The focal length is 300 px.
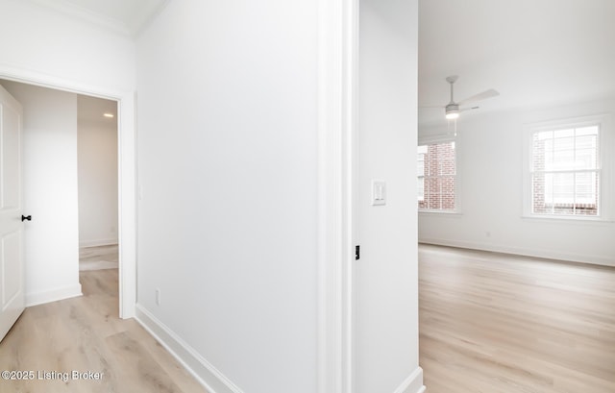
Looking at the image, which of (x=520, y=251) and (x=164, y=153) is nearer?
(x=164, y=153)

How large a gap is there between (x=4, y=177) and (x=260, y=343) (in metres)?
2.62

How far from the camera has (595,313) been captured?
2.93 metres

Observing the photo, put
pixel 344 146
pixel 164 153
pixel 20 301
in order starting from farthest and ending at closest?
pixel 20 301 → pixel 164 153 → pixel 344 146

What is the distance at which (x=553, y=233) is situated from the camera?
5402mm

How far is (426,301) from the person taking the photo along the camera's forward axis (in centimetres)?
324

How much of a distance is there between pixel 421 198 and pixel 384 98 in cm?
601

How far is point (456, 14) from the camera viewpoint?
2699 millimetres

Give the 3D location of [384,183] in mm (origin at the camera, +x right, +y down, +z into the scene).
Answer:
(388, -67, 1506)

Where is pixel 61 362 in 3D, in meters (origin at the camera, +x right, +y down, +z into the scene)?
(-1.69, 1.14, 2.06)

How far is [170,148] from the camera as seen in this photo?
7.46ft

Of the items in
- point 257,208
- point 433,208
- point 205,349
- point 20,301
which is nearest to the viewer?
point 257,208

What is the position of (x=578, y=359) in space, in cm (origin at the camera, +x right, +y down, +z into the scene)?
(192, 115, 212)

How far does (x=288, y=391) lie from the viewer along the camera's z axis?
1345 millimetres

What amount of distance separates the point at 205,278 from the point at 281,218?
2.76 ft

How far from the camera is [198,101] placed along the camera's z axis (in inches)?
77.1

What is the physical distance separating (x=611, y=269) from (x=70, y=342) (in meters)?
6.96

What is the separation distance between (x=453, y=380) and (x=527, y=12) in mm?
3096

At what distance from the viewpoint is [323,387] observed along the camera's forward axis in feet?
3.86

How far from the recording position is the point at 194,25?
199cm

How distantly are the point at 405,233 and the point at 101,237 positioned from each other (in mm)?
6944

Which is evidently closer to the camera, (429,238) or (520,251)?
(520,251)
